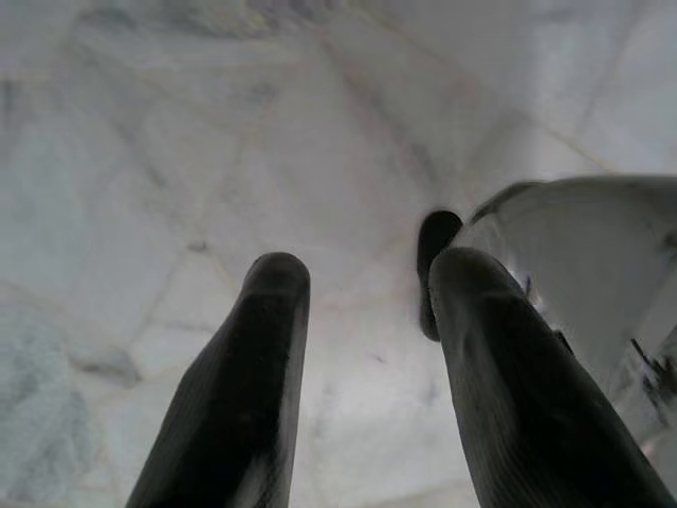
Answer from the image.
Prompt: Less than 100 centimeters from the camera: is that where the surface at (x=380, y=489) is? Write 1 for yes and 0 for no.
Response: 1

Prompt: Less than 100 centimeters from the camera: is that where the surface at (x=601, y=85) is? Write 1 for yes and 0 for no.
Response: 1

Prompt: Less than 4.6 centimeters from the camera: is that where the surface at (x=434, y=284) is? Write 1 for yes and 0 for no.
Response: 0

